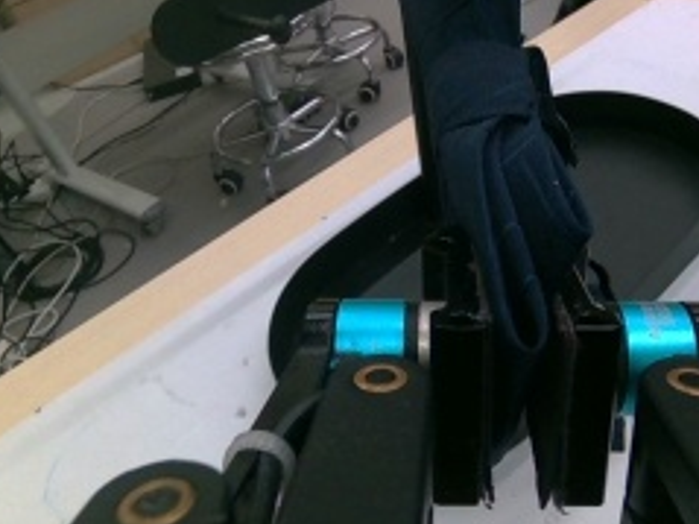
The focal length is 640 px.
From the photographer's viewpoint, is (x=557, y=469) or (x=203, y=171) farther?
(x=203, y=171)

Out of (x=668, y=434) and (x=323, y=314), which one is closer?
(x=668, y=434)

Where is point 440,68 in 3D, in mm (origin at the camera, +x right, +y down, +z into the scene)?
(15, -32, 102)

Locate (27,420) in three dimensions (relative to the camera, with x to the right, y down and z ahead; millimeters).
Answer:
(-173, 86, 374)

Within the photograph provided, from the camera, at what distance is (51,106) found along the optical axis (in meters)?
2.290

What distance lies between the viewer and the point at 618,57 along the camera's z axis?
488 mm

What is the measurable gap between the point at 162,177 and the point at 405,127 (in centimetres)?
137.8

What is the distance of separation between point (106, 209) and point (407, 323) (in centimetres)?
174.5

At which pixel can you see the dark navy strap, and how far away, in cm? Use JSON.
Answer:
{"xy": [504, 174], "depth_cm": 9.1}

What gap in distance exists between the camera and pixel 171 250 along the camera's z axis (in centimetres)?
153.8

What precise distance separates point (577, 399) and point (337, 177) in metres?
0.424

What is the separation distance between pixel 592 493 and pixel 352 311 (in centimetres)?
4.2

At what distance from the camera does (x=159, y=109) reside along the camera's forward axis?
2.069 meters

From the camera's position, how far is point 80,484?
1.095 ft

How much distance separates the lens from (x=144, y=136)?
196.6 cm

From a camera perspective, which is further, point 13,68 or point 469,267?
point 13,68

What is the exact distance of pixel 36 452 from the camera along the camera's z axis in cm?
35.6

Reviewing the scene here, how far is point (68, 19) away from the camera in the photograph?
5.458 feet
